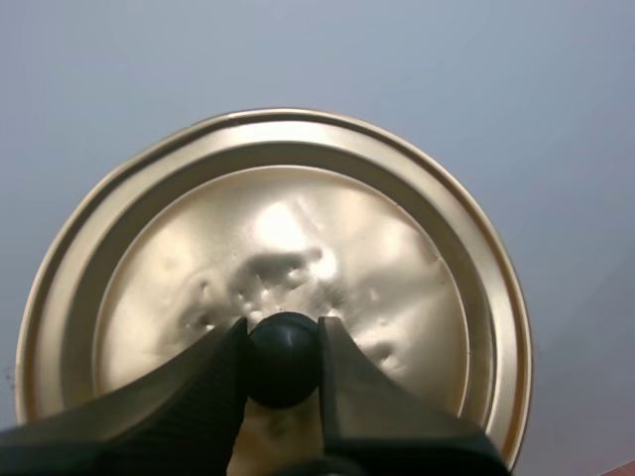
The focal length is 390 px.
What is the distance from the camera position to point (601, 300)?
0.401m

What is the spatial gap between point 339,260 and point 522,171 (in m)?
0.240

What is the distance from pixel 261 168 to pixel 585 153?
30.4cm

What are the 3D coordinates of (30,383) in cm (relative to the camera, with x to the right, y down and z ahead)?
(-9.9, 5.0, 12.8)

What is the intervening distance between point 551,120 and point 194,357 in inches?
12.74

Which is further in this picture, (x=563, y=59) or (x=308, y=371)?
(x=563, y=59)

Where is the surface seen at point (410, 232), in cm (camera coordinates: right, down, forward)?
(3.3, -0.1, 14.9)

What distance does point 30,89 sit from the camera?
251mm

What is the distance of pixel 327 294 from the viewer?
0.469ft

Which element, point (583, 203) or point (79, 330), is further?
point (583, 203)

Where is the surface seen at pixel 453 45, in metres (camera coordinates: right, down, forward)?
(0.094, -0.138, 0.278)

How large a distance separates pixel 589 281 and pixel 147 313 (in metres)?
0.413

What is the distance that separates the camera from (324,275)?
14.4cm

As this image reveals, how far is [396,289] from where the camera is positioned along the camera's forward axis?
0.145 m

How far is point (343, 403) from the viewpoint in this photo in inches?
2.68

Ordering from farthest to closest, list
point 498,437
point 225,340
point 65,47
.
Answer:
point 65,47 > point 498,437 > point 225,340

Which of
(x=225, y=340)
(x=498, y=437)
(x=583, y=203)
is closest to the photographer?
(x=225, y=340)

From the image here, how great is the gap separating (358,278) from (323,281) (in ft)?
0.043

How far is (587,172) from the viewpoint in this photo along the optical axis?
13.04 inches

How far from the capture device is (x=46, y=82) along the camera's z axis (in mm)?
250

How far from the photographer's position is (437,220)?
144 mm

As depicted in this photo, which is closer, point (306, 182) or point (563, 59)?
point (306, 182)

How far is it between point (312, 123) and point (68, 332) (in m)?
0.114
